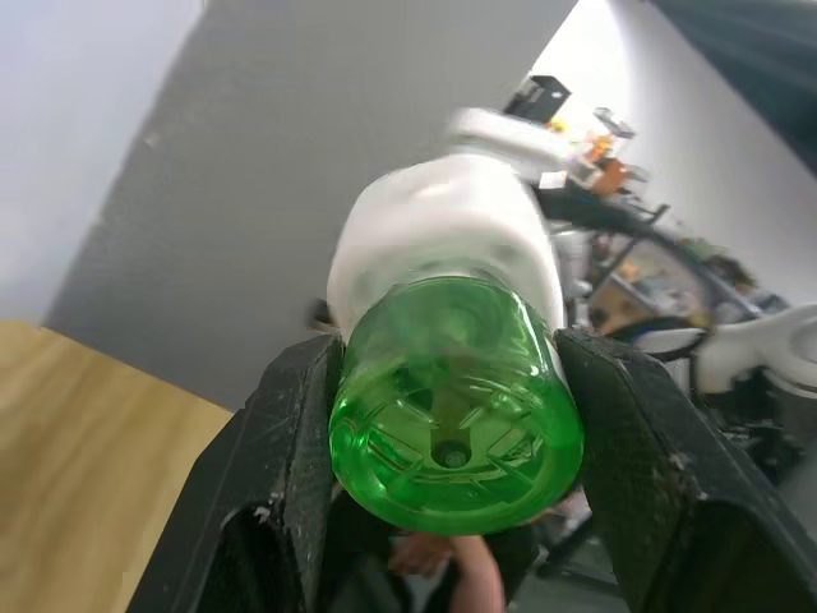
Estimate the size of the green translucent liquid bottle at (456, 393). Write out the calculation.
Actual span ~ 4.7 cm
Endpoints: (456, 277), (456, 533)
Span in the image = 533 - 277 = 256 px
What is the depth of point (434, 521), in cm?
9.0
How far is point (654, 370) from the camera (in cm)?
7.4
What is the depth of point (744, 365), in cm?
28.0
